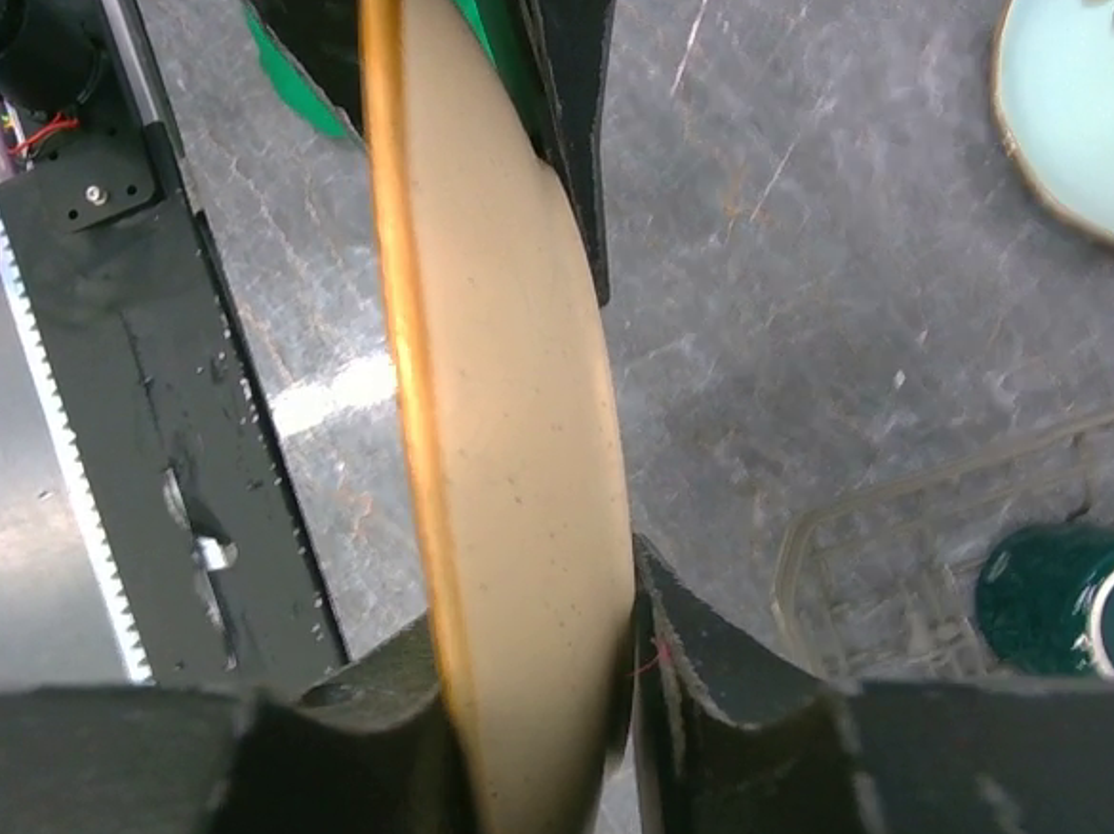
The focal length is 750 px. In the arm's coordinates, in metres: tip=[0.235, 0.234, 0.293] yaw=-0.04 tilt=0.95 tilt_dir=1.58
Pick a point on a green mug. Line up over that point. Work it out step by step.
Green mug: pixel (1074, 598)
Going straight down, the gripper lands at: (573, 553)
Offset right in the image ≈ 0.202 m
Offset up in the image ≈ -0.032 m
Image right, in the arm's axes = (cos(yaw), sin(yaw)) = (cos(-0.04), sin(-0.04)) = (0.999, -0.040)
Image up, in the arm's axes = (-sin(yaw), cos(yaw)) = (0.040, 0.999)
Move = offset right × image right + offset up × image up = 0.202 × (0.999, -0.040) + (-0.032) × (0.040, 0.999) = (0.201, -0.040) m
Target = tip + move = (0.235, 0.234) + (0.201, -0.040) = (0.436, 0.194) m
Distance to move = √(0.201² + (-0.040)²) = 0.205 m
Already lined up (within 0.02 m)? 0.205 ≥ 0.02, so no
